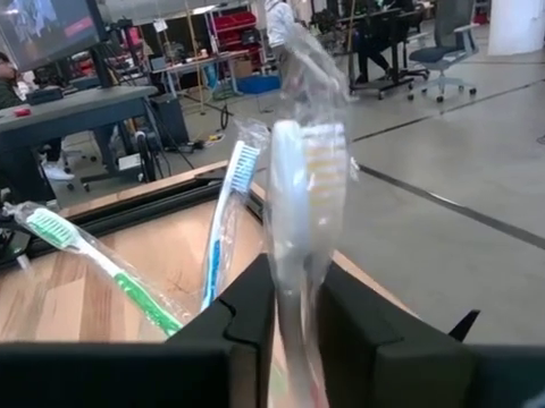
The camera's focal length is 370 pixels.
How much larger is the depth of the spot at pixel x=112, y=266 than that of the spot at pixel x=319, y=220?
The camera's distance to the spot at pixel x=112, y=266 is greater than its distance to the spot at pixel x=319, y=220 by 0.5 ft.
How much larger is the depth of the spot at pixel x=361, y=56 than that of the spot at pixel x=489, y=321?
The camera's distance to the spot at pixel x=361, y=56 is greater than its distance to the spot at pixel x=489, y=321 by 11.0 ft.
How much larger is the depth of the spot at pixel x=387, y=31 than that of the spot at pixel x=478, y=283?
The camera's distance to the spot at pixel x=387, y=31 is greater than its distance to the spot at pixel x=478, y=283 by 9.3 ft.
Let me know whether the spot at pixel x=394, y=137 is farther from the camera than 7 ft. Return a boolean.
true
Judging from the image, how far is the spot at pixel x=489, y=321 from the spot at pixel x=387, y=31?
The Euclidean distance from the spot at pixel x=489, y=321 to the spot at pixel x=387, y=31 measures 12.9 ft.
need distance the spot at pixel x=319, y=220 to the spot at pixel x=361, y=56
The actual distance between the spot at pixel x=319, y=220 and the spot at pixel x=361, y=56 is close to 16.8 ft.
I'd like to know the distance between the spot at pixel x=394, y=137 and the spot at pixel x=478, y=283.
The real-world distance between the spot at pixel x=394, y=137 and the spot at pixel x=478, y=283 is approximately 6.5 ft.
